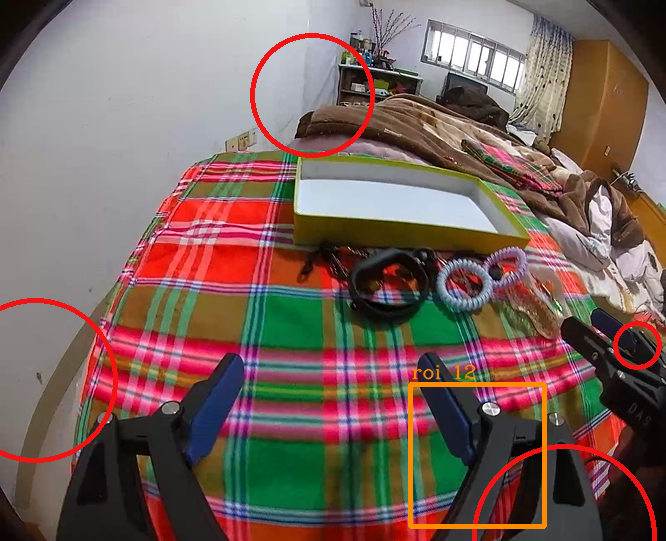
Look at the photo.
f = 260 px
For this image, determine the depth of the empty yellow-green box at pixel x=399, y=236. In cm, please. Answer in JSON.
{"result_cm": 22.9}
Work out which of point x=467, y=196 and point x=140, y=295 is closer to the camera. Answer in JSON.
{"result": "point x=140, y=295"}
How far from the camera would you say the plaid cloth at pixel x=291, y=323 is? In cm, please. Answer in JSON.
{"result_cm": 18.1}
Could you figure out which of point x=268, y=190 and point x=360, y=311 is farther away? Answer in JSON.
{"result": "point x=268, y=190"}
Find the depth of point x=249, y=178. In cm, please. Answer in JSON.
{"result_cm": 31.9}
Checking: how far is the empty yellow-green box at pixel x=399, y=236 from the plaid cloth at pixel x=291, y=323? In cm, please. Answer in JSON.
{"result_cm": 12.8}
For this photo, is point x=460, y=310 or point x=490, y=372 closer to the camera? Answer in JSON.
{"result": "point x=490, y=372"}
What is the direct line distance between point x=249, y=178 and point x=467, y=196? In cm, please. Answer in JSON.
{"result_cm": 32.8}
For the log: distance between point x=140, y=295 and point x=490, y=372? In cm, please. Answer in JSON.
{"result_cm": 29.2}
